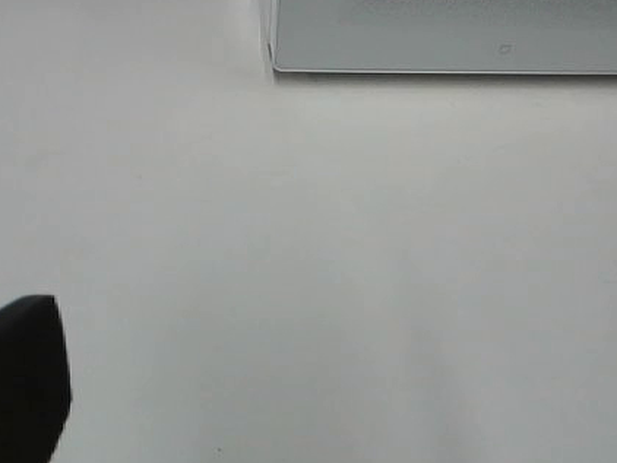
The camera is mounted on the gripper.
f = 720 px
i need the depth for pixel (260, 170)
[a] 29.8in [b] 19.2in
[b] 19.2in
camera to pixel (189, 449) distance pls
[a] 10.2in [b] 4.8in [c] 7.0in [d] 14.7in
[d] 14.7in
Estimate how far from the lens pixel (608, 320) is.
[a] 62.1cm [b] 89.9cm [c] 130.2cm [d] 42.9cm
[d] 42.9cm
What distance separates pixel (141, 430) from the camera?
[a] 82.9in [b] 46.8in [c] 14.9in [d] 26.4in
[c] 14.9in
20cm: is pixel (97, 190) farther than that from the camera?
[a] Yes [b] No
[a] Yes
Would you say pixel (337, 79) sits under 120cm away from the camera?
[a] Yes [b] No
[a] Yes
